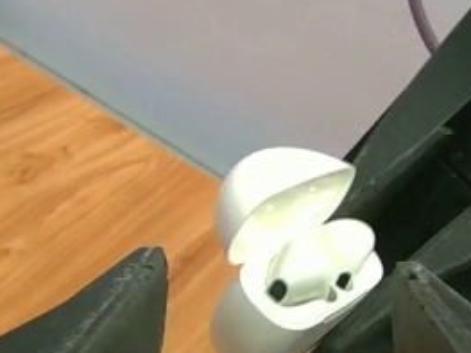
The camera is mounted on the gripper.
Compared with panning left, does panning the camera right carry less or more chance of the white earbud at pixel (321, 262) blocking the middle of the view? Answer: More.
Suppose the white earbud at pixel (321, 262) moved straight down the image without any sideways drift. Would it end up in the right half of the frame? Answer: Yes.
